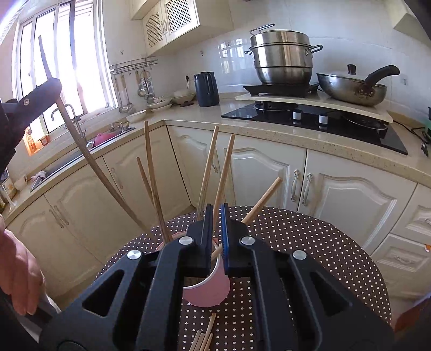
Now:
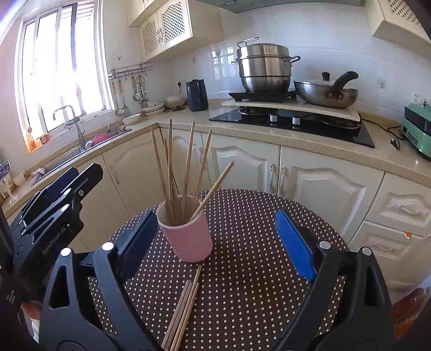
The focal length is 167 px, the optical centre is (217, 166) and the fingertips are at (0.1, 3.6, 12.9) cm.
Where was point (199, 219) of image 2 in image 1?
[218, 270]
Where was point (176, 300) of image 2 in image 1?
[185, 350]
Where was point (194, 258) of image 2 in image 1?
[207, 304]
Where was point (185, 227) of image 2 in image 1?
[203, 283]
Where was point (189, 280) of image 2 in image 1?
[200, 330]
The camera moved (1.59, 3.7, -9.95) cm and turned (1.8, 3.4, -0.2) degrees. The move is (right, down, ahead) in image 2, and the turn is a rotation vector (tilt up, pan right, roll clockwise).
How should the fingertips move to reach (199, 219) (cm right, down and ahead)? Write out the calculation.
Match in image 1: (218, 270)
Lens distortion: too large to triangulate
Depth by eye: about 24.7 cm
Right of the camera: about -2.7 cm
Down from the camera: about 8.2 cm
From the fingertips = (right, down, depth) - fingertips = (-2.7, 8.2, 24.7) - (0.1, 3.6, 12.9) = (-2.8, 4.6, 11.8) cm
Between the fingers? no
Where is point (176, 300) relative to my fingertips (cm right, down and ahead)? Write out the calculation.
Match in image 1: (185, 350)
Lens distortion: too large to triangulate
Depth by eye: about 20.5 cm
Right of the camera: about -6.8 cm
Down from the camera: about 22.5 cm
From the fingertips = (right, down, depth) - fingertips = (-6.8, 22.5, 20.5) - (0.1, 3.6, 12.9) = (-6.9, 18.9, 7.6) cm
Between the fingers? no
